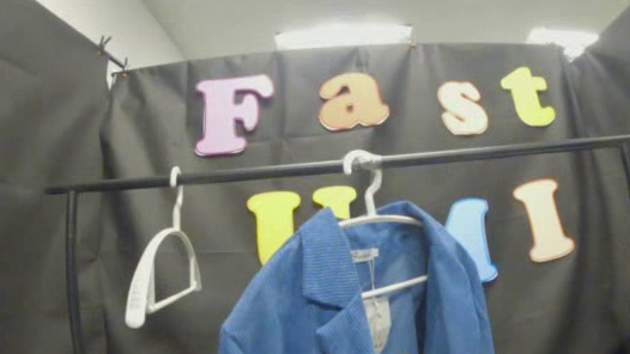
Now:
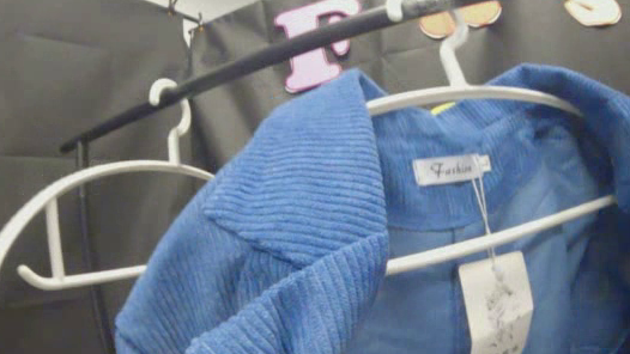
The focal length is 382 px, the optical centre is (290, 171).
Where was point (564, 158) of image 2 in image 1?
[415, 250]
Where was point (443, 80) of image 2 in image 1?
[329, 165]
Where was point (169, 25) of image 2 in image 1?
[97, 64]
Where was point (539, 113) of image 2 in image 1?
[405, 227]
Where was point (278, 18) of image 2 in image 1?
[200, 84]
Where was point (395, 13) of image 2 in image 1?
[347, 170]
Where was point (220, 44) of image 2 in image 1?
[142, 96]
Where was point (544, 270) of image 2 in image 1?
[402, 307]
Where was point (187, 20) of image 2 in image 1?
[112, 63]
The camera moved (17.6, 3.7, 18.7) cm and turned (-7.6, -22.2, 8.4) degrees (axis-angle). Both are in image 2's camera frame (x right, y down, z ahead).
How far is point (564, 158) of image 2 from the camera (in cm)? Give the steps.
Same point in image 1: (415, 250)
Lens distortion: too large to triangulate
Estimated depth ≈ 23.1 cm
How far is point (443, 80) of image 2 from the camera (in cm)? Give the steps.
Same point in image 1: (329, 165)
Lens distortion: too large to triangulate
Estimated depth ≈ 91.9 cm
